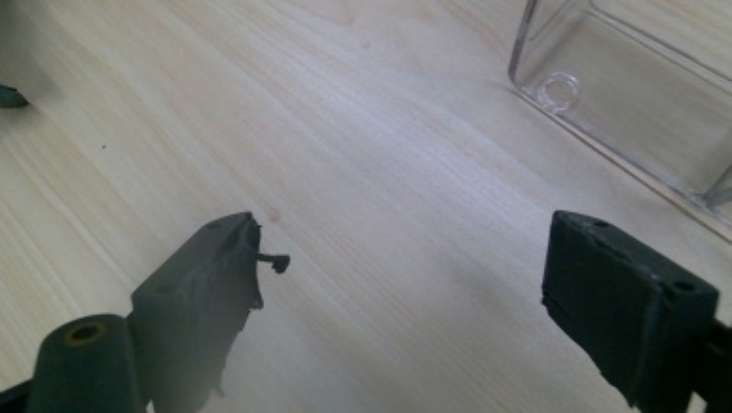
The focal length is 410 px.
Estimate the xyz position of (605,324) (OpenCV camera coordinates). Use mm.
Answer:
(44, 22, 76)

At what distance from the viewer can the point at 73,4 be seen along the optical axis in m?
0.226

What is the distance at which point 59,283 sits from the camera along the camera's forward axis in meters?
0.187

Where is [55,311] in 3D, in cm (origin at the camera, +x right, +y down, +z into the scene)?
(-14.0, 4.8, 18.4)

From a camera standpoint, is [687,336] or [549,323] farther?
[549,323]

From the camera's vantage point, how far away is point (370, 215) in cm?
16.5

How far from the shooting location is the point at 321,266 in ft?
0.539

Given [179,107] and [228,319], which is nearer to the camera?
[228,319]

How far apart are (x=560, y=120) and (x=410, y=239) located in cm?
7.4

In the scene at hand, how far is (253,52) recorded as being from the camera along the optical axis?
19.4 cm

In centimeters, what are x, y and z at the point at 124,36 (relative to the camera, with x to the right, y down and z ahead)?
(-12.6, -8.9, 21.4)

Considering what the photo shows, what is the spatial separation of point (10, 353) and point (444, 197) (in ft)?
0.671

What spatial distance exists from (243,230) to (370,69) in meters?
0.114

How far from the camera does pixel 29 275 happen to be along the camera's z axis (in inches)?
7.51

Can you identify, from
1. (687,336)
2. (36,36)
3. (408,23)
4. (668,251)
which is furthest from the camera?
(36,36)

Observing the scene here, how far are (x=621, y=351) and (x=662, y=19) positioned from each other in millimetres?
148

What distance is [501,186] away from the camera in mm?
158

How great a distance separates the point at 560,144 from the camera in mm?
157

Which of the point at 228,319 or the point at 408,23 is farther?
the point at 408,23

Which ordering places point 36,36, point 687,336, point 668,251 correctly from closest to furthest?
point 687,336
point 668,251
point 36,36

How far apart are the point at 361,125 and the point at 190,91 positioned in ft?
0.287

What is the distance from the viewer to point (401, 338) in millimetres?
153

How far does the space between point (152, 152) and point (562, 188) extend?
0.179 m
